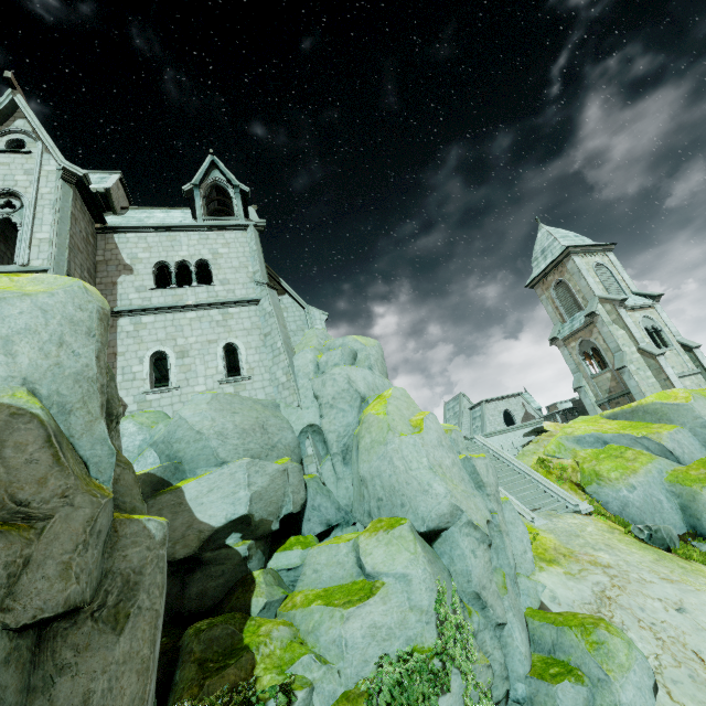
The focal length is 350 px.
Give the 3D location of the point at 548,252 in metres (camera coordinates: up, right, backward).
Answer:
(9.53, 18.50, -33.34)

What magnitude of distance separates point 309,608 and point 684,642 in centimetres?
1021

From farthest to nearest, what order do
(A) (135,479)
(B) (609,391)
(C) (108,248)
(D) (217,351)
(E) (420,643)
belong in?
(B) (609,391) → (C) (108,248) → (D) (217,351) → (E) (420,643) → (A) (135,479)

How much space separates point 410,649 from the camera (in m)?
7.61

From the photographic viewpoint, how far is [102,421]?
16.8ft

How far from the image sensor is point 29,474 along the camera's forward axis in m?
3.89

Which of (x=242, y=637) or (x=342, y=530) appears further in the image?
(x=342, y=530)

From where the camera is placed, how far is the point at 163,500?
10.2m

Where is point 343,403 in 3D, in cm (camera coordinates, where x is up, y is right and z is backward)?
(-207, -39, -1457)

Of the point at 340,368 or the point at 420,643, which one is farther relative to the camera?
the point at 340,368

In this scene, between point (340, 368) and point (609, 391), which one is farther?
point (609, 391)

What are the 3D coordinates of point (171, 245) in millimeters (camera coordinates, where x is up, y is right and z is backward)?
(5756, -9711, -18891)

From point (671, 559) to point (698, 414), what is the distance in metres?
9.64

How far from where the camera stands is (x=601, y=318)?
28.1m

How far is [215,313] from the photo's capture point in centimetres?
1769

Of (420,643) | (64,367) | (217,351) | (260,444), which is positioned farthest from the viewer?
(217,351)

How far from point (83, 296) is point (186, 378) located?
11.1 meters

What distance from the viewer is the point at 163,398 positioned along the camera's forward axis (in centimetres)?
1533

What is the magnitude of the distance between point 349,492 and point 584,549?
8.92 metres

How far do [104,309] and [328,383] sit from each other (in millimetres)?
9900

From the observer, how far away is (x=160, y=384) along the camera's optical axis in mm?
22094

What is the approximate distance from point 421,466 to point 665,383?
25.0 metres

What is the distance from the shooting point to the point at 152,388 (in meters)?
15.5
